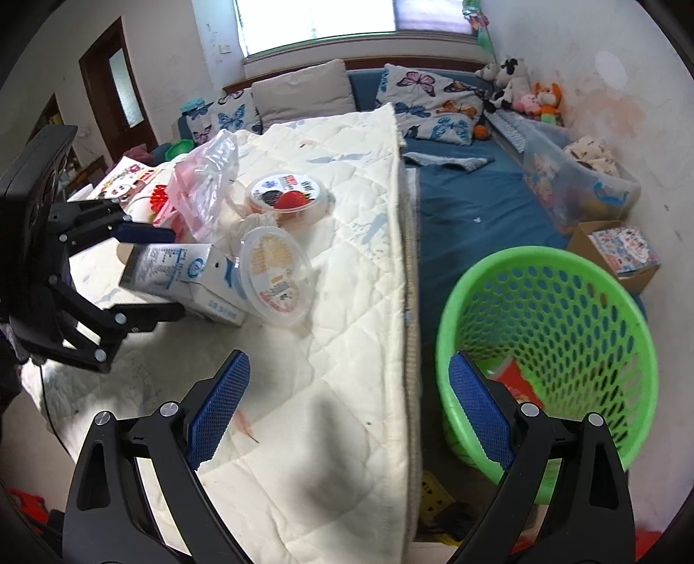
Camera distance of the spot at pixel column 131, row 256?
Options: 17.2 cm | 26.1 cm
17.2 cm
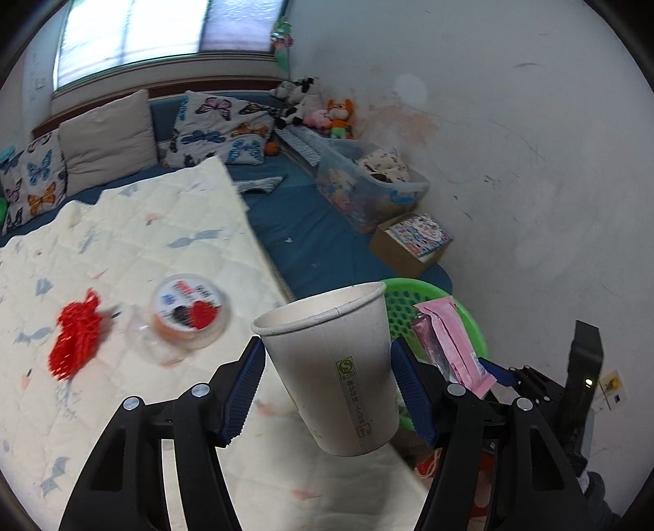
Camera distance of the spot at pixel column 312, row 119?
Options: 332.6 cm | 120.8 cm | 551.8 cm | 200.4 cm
120.8 cm
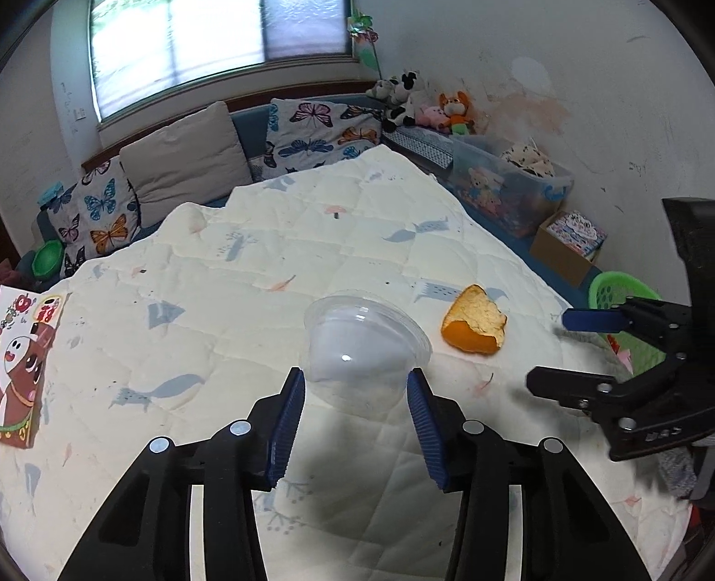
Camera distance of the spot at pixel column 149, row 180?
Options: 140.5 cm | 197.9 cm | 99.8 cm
99.8 cm
